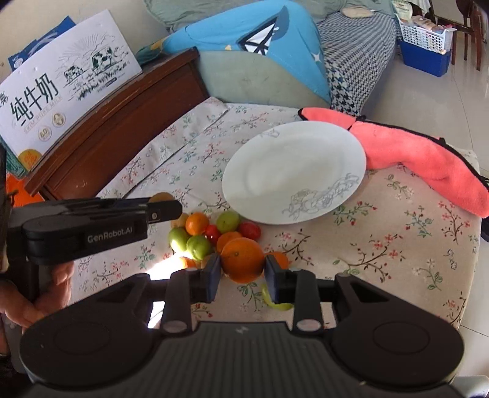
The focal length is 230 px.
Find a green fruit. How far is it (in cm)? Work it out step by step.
Location: (228, 221)
Opposite edges: (216, 224), (239, 218)
Size in pixels = √((239 - 216)² + (224 - 218)²) = 24 px
True size ≈ 2.8 cm
Depth = focal length · true size / size in pixels = 230 · 2.8 / 24 = 26.8 cm
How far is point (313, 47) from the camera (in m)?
0.328
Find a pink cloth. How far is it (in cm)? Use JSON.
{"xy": [425, 151], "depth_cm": 20.8}
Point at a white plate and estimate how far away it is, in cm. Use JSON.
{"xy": [298, 170], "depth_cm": 30.8}
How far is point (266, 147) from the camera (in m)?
0.361
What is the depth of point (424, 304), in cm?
15.1
